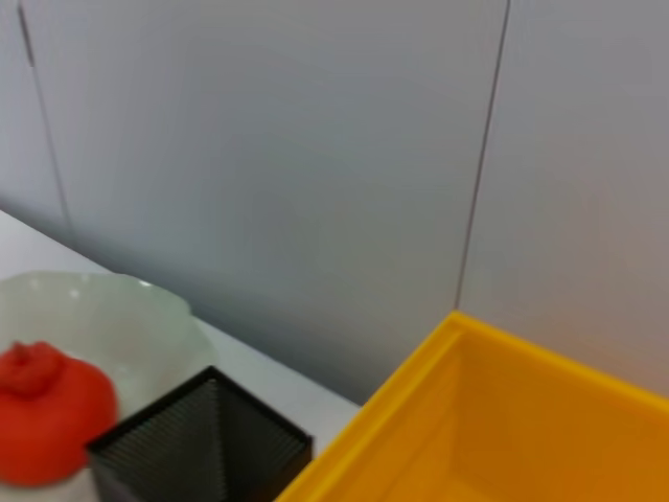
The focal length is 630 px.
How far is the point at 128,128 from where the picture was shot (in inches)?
19.63

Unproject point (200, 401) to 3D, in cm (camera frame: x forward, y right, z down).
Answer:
(31.7, -7.1, 7.4)

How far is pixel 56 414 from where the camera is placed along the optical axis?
371 millimetres

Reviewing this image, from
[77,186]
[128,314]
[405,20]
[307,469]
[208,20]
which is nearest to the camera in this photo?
[307,469]

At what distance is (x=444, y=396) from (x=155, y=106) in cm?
29.5

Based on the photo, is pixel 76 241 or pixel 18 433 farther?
pixel 76 241

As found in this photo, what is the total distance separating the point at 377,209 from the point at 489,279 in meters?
0.081

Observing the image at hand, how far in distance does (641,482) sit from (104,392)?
0.310 metres

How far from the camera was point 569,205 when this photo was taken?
0.329 m

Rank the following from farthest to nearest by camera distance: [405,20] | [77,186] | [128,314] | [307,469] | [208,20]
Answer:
[77,186] → [128,314] → [208,20] → [405,20] → [307,469]

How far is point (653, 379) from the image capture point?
13.58 inches

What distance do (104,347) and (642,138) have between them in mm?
377

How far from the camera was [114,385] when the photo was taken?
1.476 feet

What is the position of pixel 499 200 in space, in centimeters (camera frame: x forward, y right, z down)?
(35.0, 8.7, -2.9)

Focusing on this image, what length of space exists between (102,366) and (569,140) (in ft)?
1.147

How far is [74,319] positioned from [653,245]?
38.5 cm

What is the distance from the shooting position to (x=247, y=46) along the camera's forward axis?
1.290 feet

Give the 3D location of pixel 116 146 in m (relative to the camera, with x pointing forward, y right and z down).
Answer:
(0.520, -0.184, -0.086)

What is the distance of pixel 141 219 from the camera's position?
54.9 centimetres

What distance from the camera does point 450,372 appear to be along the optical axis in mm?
340

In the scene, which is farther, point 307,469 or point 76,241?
point 76,241

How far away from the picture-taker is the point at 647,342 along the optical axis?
33.8 centimetres

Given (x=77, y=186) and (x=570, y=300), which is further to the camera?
(x=77, y=186)
